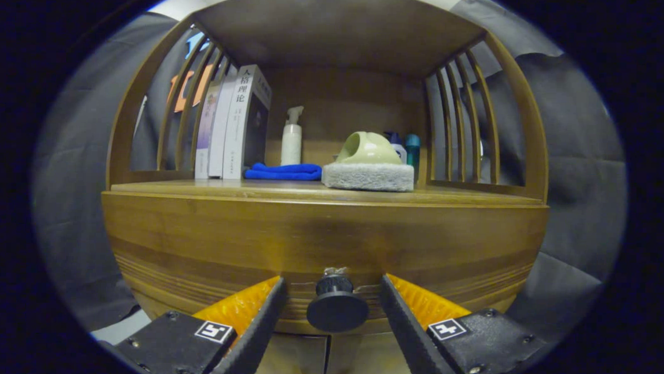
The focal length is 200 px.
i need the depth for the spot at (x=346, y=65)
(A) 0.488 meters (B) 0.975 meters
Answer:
(A) 0.488 meters
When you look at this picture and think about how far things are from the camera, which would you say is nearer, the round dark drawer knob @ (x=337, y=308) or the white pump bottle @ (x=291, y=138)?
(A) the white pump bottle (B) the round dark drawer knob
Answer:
(B) the round dark drawer knob
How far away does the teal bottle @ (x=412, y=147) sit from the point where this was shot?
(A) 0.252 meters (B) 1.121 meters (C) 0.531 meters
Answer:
(C) 0.531 meters
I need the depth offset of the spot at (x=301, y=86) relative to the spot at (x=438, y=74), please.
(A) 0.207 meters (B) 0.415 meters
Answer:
(A) 0.207 meters
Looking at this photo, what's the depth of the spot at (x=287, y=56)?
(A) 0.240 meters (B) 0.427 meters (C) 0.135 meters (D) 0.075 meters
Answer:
(B) 0.427 meters
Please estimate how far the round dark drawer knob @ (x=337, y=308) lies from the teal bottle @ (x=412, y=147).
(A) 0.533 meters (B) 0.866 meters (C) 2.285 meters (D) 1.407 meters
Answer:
(A) 0.533 meters
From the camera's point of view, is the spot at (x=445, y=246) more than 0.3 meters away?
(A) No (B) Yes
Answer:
(A) No
